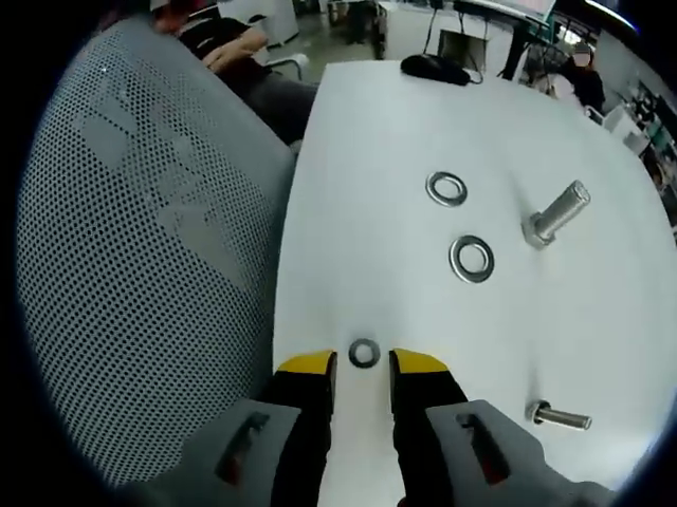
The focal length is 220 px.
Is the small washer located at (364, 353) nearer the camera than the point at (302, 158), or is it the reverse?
small washer located at (364, 353)
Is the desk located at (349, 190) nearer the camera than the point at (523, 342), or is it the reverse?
point at (523, 342)
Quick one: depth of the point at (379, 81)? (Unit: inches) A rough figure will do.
10
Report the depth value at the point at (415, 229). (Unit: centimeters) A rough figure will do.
16
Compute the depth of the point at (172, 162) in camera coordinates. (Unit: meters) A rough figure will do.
0.09
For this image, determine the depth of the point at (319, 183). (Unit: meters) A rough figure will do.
0.19
